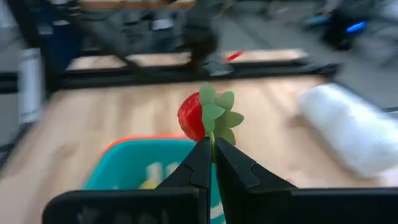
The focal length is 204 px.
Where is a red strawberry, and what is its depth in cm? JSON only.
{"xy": [194, 116], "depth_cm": 12.8}
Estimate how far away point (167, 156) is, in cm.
27.6
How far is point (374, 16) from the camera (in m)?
2.829
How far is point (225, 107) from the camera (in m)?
0.127
